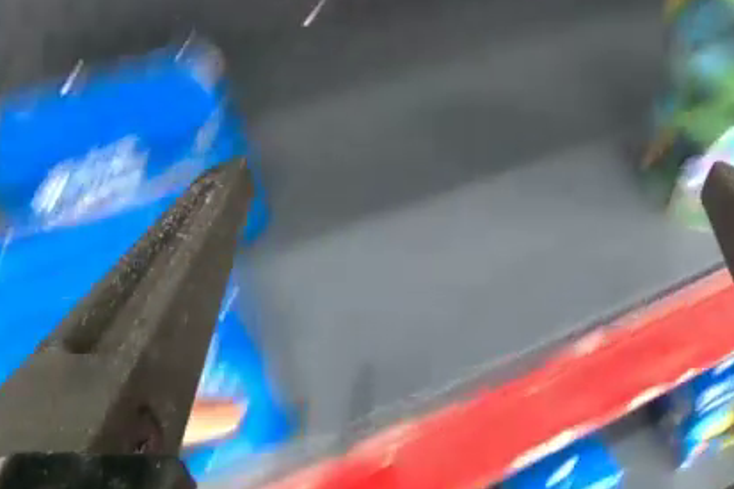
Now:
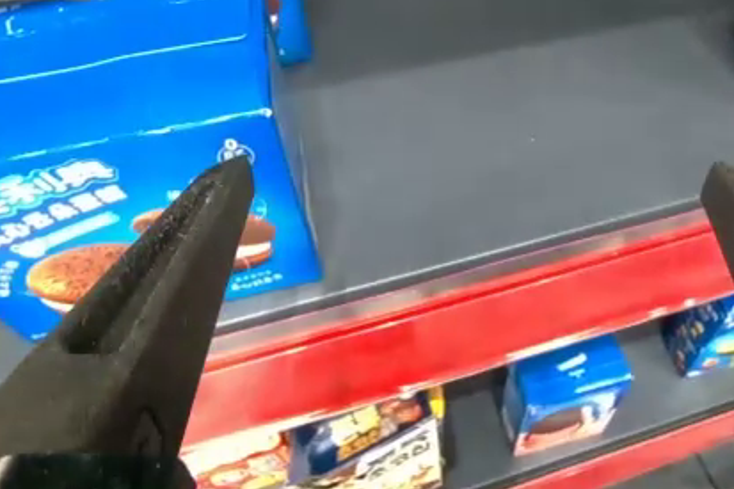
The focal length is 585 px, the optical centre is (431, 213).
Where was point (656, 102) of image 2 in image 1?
[576, 223]
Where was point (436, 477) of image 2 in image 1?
out of view
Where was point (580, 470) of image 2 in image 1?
out of view
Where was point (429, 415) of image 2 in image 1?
out of view
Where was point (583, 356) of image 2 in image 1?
[573, 461]
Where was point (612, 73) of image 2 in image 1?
[535, 203]
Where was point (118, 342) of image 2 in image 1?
on the gripper
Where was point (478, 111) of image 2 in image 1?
[422, 254]
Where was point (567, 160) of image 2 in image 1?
[506, 289]
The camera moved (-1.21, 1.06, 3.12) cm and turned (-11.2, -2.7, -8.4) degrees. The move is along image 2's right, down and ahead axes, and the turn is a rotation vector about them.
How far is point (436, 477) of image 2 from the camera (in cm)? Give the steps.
Match in image 1: out of view, so can't triangulate
Estimated depth ≈ 55.1 cm
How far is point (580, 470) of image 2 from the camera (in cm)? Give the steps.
Match in image 1: out of view, so can't triangulate
Estimated depth ≈ 59.2 cm
